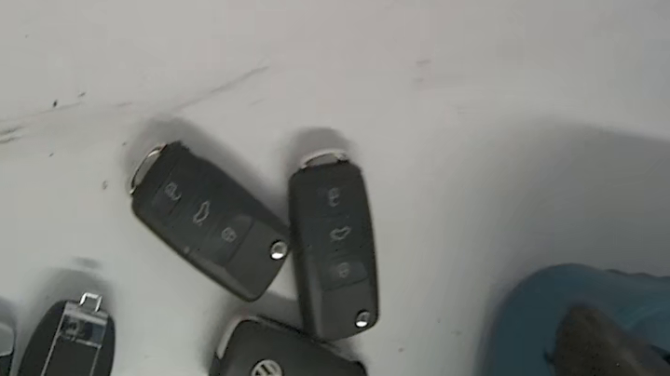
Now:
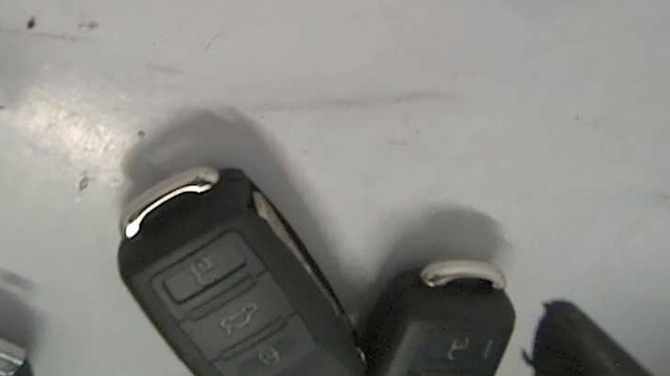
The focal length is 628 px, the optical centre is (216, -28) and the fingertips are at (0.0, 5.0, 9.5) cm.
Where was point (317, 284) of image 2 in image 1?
[242, 188]
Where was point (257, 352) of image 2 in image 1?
[221, 234]
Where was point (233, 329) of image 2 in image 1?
[201, 222]
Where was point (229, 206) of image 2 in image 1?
[173, 152]
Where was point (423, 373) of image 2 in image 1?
[321, 219]
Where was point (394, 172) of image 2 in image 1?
[263, 119]
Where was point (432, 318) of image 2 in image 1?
[311, 184]
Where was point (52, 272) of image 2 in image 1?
[106, 249]
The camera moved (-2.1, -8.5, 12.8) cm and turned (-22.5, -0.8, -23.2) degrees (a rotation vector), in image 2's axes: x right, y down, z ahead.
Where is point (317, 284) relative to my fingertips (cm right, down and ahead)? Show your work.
Match in image 1: (242, 188)
Lens distortion: small
Corrected for the turn = (242, 188) rotated by (22.5, 0.8, 23.2) degrees = (215, -65)
Shift in y = -65 - 284 = -349 px
Pixels from centre = -65 - (-28) = -37 px
Depth = (focal length * move down - pixels from centre * move ahead) / shift = (628 * (-8.5) - (-37) * 12.8) / (-349) = (-5338 - (-473.6)) / (-349) = -4864.4 / (-349) = 13.9 cm
Right of the camera ≈ 2.2 cm
Down from the camera ≈ 6.5 cm
From the fingertips = (right, down, depth) - fingertips = (2.2, 6.5, 13.9) - (0.0, 5.0, 9.5) = (2.2, 1.5, 4.4) cm
Between the fingers? no
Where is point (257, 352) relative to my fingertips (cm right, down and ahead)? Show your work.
Match in image 1: (221, 234)
Lens distortion: small
Corrected for the turn = (221, 234) rotated by (22.5, 0.8, 23.2) degrees = (181, -36)
Shift in y = -36 - 352 = -388 px
Pixels from centre = -36 - (-28) = -8 px
Depth = (focal length * move down - pixels from centre * move ahead) / shift = (628 * (-8.5) - (-8) * 12.8) / (-388) = (-5338 - (-102.4)) / (-388) = -5235.6 / (-388) = 13.5 cm
Right of the camera ≈ 0.9 cm
Down from the camera ≈ 7.7 cm
From the fingertips = (right, down, depth) - fingertips = (0.9, 7.7, 13.5) - (0.0, 5.0, 9.5) = (0.9, 2.7, 4.0) cm
Between the fingers? no
